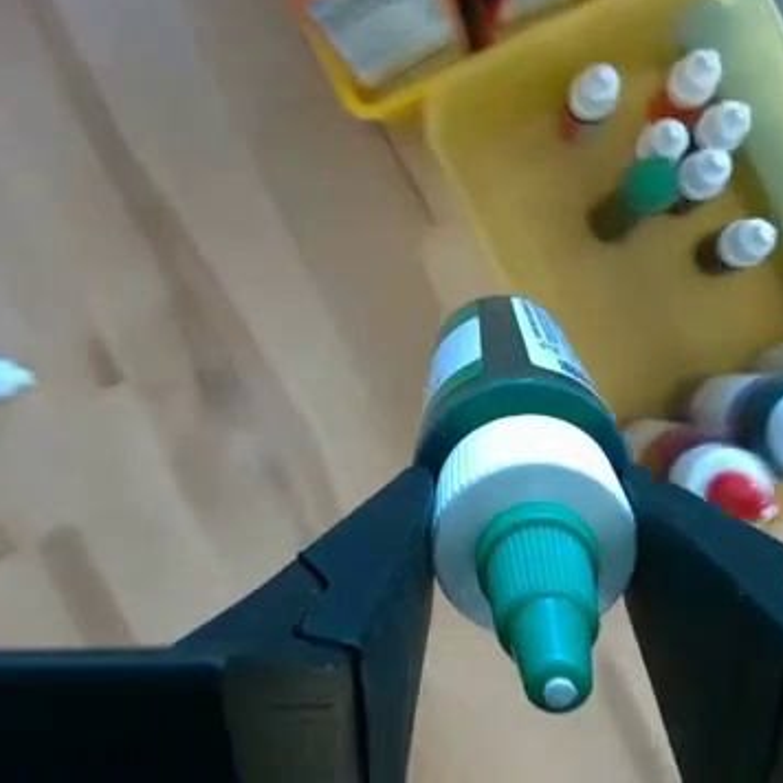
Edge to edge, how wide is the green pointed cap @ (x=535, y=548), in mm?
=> 11 mm
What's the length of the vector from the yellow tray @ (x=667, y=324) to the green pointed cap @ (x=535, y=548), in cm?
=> 24.0 cm
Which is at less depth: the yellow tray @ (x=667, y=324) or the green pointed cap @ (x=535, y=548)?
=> The green pointed cap
